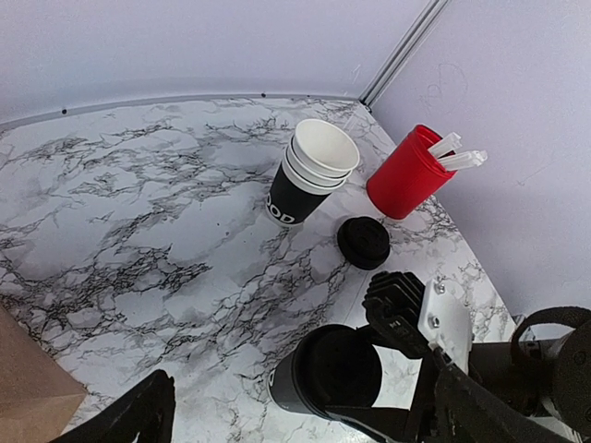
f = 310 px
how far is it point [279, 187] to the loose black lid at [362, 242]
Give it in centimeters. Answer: 15.6 cm
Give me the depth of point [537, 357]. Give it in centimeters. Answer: 14.7 cm
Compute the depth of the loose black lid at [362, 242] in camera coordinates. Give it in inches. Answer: 18.4 in
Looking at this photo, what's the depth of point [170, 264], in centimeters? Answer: 35.0 cm
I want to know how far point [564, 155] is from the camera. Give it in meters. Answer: 0.485 m
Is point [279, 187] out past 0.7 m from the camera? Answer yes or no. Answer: no
